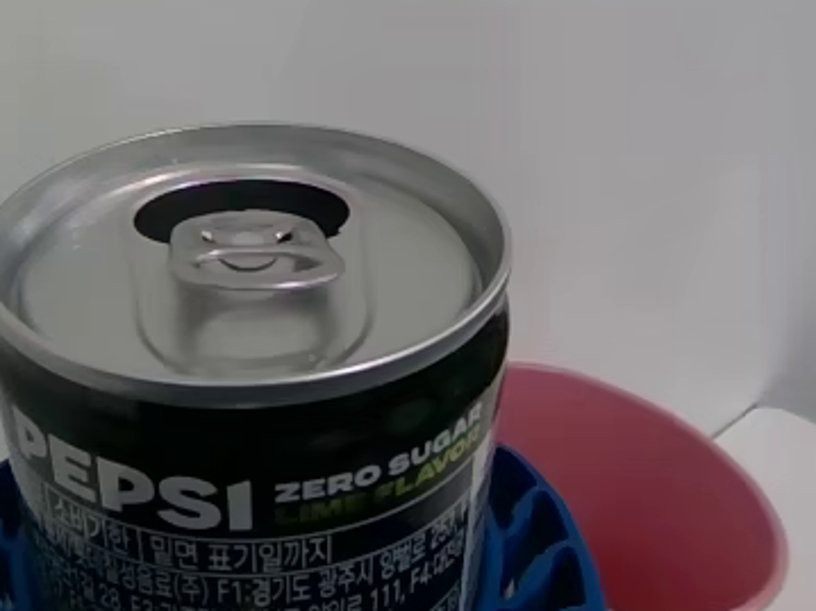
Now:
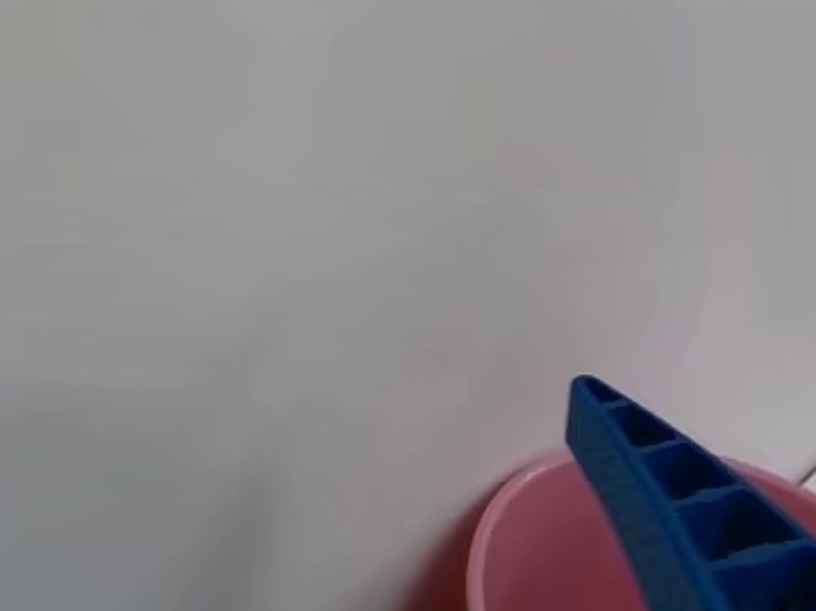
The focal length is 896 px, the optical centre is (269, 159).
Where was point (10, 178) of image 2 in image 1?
[133, 73]
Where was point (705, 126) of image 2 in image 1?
[563, 122]
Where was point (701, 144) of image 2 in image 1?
[561, 135]
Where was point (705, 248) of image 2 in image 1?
[569, 220]
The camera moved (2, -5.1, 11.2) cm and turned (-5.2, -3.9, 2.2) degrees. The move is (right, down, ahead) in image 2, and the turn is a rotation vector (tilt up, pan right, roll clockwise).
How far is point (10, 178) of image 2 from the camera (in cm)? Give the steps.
In image 1: (133, 73)
Lens distortion: small
Without the rotation = (133, 73) rotated by (5.2, 3.9, -2.2) degrees = (189, -5)
Parallax in y = -5 - 178 = -183 px
Pixels from centre = -5 - 159 = -164 px
Depth = (focal length * move down - pixels from centre * move ahead) / parallax = (896 * (-5.1) - (-164) * 11.2) / (-183) = (-4569.6 - (-1836.8)) / (-183) = -2732.8 / (-183) = 14.9 cm
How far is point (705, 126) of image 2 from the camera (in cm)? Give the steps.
In image 1: (563, 122)
Lens distortion: small
Without the rotation = (563, 122) rotated by (5.2, 3.9, -2.2) degrees = (632, 25)
Parallax in y = 25 - 126 = -101 px
Pixels from centre = 25 - 159 = -134 px
Depth = (focal length * move down - pixels from centre * move ahead) / parallax = (896 * (-5.1) - (-134) * 11.2) / (-101) = (-4569.6 - (-1500.8)) / (-101) = -3068.8 / (-101) = 30.4 cm
